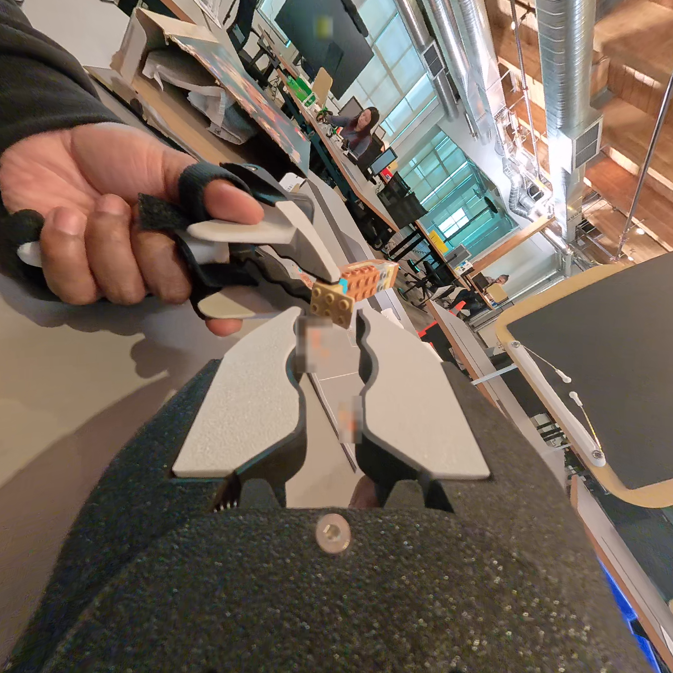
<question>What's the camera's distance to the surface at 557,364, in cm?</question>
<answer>49.1 cm.</answer>
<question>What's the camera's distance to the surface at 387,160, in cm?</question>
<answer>323.8 cm.</answer>
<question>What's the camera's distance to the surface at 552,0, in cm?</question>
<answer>227.8 cm.</answer>
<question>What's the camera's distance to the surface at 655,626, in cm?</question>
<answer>112.8 cm.</answer>
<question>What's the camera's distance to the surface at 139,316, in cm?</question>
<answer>20.3 cm.</answer>
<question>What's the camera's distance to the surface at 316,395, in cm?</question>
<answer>29.8 cm.</answer>
